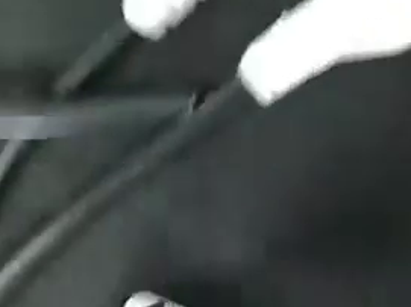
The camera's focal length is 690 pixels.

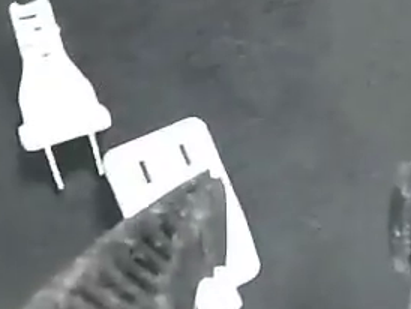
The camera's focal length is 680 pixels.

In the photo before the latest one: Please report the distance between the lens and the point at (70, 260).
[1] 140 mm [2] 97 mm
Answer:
1
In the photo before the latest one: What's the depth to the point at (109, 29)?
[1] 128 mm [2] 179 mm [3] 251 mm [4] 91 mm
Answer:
1
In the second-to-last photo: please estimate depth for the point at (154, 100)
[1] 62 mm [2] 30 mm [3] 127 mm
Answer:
3
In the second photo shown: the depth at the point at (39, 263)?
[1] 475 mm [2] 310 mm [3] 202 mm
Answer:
3
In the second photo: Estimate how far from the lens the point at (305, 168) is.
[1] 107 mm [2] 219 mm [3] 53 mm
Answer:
2
